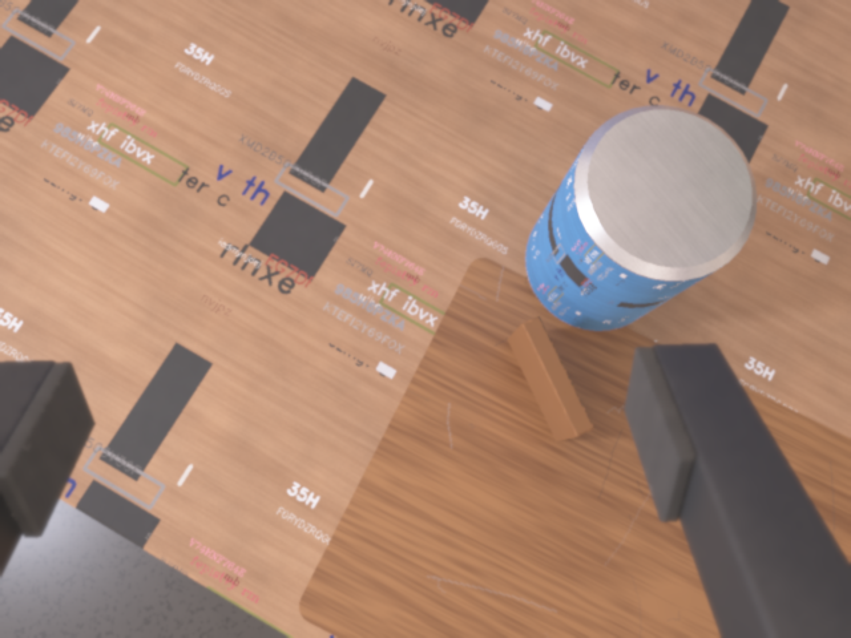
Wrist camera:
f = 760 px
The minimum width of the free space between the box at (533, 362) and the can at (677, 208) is 1.7 cm.
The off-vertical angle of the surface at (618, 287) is 0 deg.
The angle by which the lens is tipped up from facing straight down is 12 deg.
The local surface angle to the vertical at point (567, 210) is 0 deg.
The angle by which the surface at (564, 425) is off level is 89 deg.
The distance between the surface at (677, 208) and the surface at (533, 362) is 10.3 cm.
